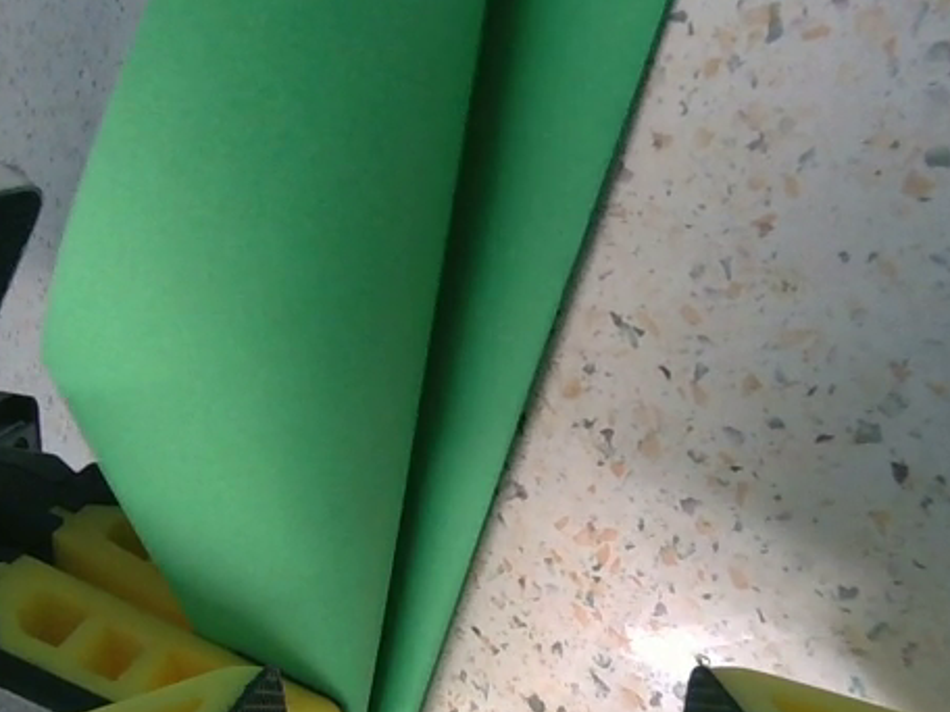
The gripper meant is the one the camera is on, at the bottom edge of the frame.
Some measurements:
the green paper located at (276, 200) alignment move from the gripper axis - left: 1.0 inches and up: 2.0 inches
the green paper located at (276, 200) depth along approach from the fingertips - 1.4 inches
